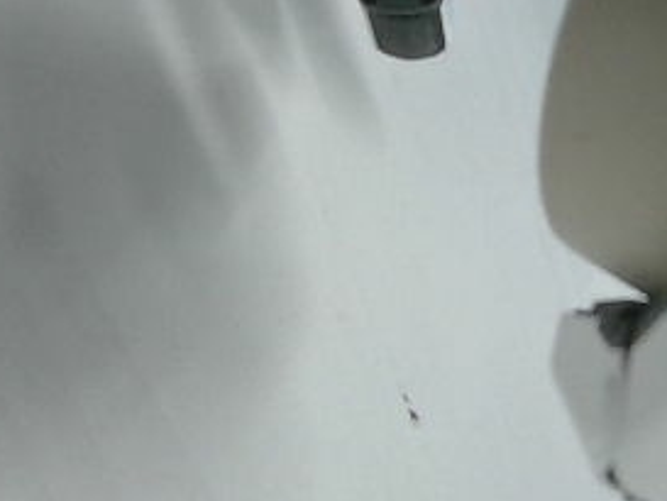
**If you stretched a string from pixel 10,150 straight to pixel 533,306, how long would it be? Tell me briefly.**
Roughly 26.8 cm in a straight line.

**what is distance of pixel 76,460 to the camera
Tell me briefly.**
19.1 cm or so.

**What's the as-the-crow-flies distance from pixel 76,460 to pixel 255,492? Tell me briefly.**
Estimated: 5.3 cm.

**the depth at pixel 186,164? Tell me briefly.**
It's about 22.8 cm away.

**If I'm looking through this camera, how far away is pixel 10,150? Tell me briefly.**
Pixel 10,150 sits about 18.5 cm away.

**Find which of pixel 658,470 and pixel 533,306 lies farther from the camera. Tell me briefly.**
It would be pixel 533,306.

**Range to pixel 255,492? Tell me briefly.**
Close to 23.4 cm.

